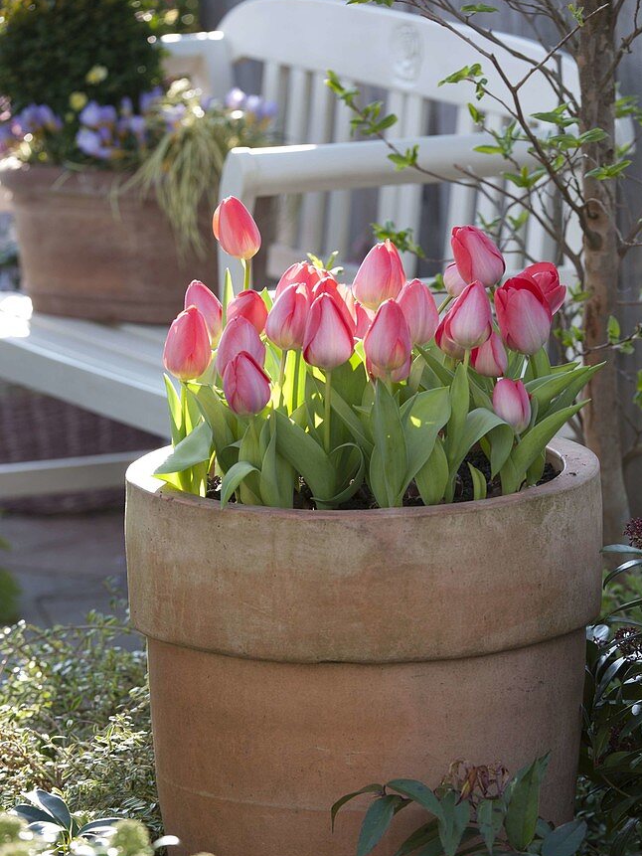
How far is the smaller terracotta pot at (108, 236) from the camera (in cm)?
499.6
